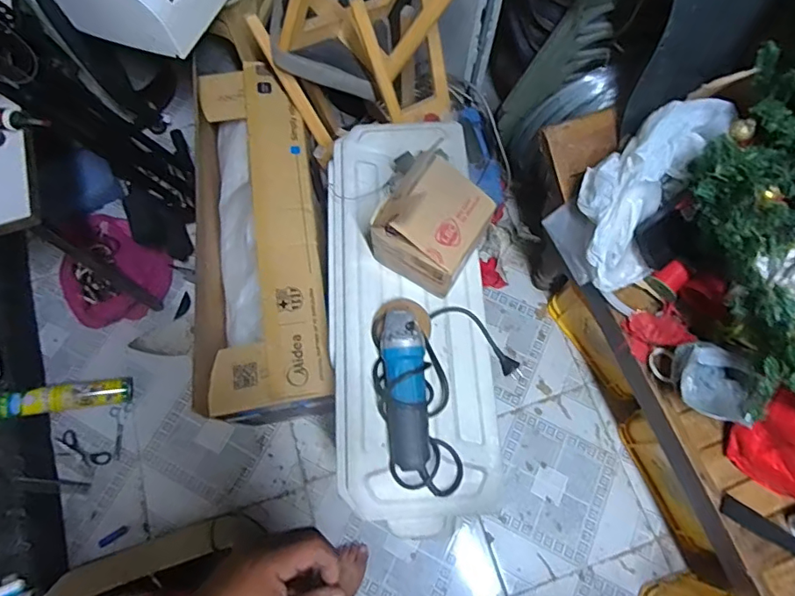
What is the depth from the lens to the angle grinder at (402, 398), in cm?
84.7
